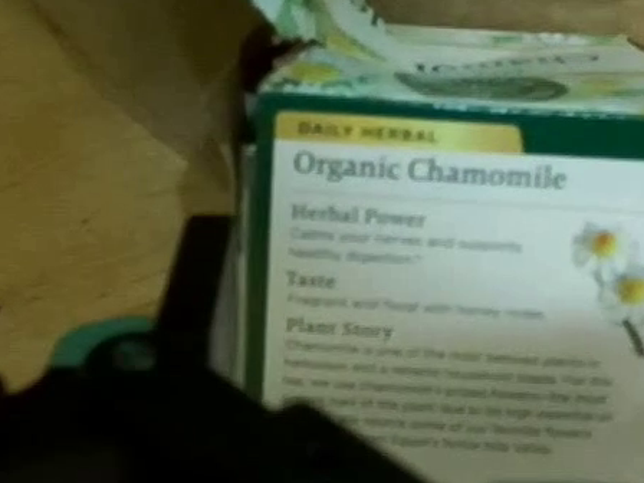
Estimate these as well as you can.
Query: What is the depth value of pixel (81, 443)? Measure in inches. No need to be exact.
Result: Roughly 4 in.
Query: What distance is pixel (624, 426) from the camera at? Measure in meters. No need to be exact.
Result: Roughly 0.18 m.
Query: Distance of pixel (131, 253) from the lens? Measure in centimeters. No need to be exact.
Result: Roughly 25 cm.
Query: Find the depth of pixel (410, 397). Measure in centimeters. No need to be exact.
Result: Roughly 18 cm.
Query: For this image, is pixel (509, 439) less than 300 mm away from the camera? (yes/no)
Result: Yes.
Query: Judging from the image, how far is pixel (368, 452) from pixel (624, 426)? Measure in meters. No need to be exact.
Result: Roughly 0.10 m.
